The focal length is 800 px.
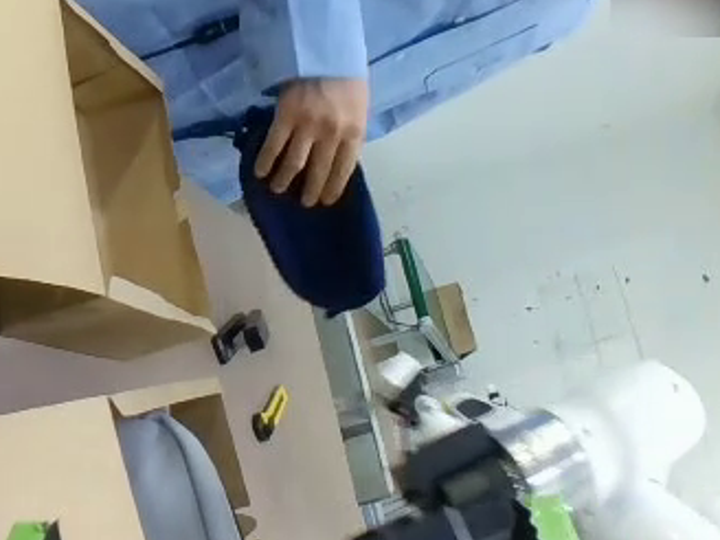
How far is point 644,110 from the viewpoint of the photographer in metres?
3.736

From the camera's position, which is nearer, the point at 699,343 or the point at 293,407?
the point at 293,407

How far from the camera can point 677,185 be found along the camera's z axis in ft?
12.200

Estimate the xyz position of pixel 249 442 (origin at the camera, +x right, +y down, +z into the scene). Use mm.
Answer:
(-120, 189, 854)

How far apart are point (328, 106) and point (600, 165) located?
11.265ft

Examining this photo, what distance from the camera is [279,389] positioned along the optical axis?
3.221ft

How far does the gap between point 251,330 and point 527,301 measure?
2905 mm

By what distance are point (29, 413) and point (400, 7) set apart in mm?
589

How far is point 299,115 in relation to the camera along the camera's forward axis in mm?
625

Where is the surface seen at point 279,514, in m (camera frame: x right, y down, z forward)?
(-0.089, 0.279, 0.874)

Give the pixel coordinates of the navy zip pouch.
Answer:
(319, 235)

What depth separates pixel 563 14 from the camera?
87.8 cm

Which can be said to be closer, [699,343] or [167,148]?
[167,148]

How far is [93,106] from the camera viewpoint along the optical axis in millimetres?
658

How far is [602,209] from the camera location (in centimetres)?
373.8

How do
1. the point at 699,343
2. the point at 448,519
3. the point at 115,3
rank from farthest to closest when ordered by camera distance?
the point at 699,343, the point at 115,3, the point at 448,519

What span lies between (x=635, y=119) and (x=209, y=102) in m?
3.392

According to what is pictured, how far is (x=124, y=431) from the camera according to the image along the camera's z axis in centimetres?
47.4
